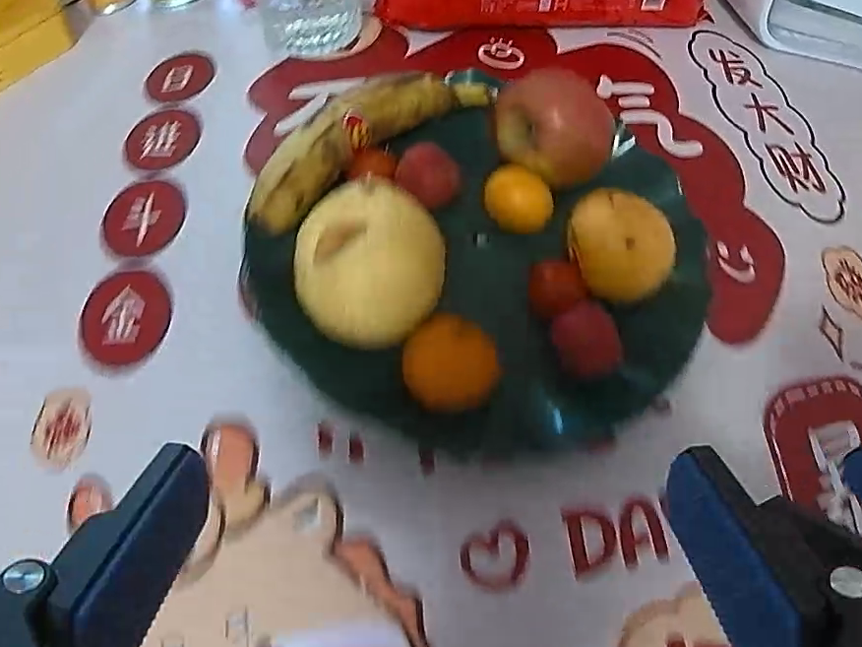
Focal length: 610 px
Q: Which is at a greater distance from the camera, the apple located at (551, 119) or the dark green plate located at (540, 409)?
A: apple
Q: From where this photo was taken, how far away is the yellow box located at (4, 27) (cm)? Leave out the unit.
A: 37.2
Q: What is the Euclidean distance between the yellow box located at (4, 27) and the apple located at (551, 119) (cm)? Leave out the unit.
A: 43.6
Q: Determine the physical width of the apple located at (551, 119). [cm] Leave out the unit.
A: 6.8
